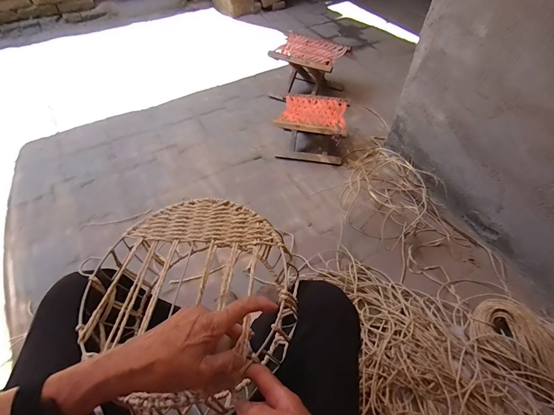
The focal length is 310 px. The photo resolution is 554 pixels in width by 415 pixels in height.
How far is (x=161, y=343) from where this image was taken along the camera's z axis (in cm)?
27.9

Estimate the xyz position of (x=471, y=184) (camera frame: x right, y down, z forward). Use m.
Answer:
(0.655, -0.076, 1.042)

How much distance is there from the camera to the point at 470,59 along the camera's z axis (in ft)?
2.91

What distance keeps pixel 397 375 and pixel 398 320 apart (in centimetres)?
16.3

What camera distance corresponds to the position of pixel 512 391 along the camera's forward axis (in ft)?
2.57

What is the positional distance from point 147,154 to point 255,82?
759 millimetres

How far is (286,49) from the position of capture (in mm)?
1496

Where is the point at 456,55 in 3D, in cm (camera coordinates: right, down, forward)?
(53.4, -45.2, 92.1)

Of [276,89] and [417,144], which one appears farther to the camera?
[276,89]

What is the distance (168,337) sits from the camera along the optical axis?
28.5 cm

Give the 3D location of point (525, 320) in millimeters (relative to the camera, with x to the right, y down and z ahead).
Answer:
(640, 291, 795)

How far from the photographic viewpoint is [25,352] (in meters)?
0.42

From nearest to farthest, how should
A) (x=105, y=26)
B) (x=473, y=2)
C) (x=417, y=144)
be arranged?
1. (x=473, y=2)
2. (x=417, y=144)
3. (x=105, y=26)

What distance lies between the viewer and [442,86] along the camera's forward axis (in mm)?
996

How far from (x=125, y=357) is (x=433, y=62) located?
1129 millimetres

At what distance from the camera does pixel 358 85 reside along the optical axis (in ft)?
5.44

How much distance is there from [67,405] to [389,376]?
712 mm

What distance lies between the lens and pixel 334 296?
0.47m

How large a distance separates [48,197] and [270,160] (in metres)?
0.90

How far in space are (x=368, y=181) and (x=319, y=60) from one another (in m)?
0.63

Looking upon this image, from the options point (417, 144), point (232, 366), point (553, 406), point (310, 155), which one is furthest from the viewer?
point (310, 155)

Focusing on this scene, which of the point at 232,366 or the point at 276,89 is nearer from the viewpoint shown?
the point at 232,366
